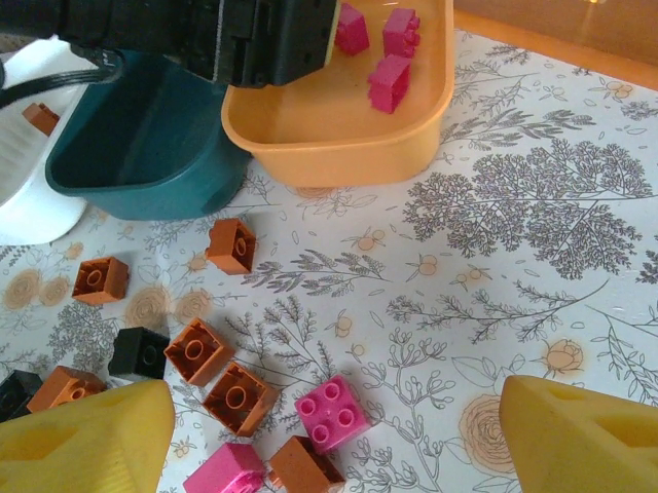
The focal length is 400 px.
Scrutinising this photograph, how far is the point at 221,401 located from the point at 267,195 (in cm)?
16.5

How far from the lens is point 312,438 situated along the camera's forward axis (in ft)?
0.719

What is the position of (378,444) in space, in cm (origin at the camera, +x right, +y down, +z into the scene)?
(2.7, 11.3, 22.7)

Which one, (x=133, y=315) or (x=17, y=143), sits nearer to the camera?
(x=133, y=315)

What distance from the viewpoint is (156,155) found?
0.394 metres

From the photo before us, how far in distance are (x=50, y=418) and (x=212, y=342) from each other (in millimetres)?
207

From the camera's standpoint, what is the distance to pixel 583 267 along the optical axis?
0.241 m

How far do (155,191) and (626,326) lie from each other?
12.17 inches

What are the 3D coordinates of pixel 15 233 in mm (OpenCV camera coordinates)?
(-278, -11, 349)

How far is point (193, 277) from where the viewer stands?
0.317 m

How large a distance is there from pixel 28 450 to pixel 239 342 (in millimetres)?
213

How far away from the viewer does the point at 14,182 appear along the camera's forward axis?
1.448 feet

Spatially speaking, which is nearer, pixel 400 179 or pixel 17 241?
pixel 400 179

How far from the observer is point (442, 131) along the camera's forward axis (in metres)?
0.316

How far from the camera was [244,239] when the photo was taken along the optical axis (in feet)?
1.008

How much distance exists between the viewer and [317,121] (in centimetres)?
35.1

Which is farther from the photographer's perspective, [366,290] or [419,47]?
[419,47]
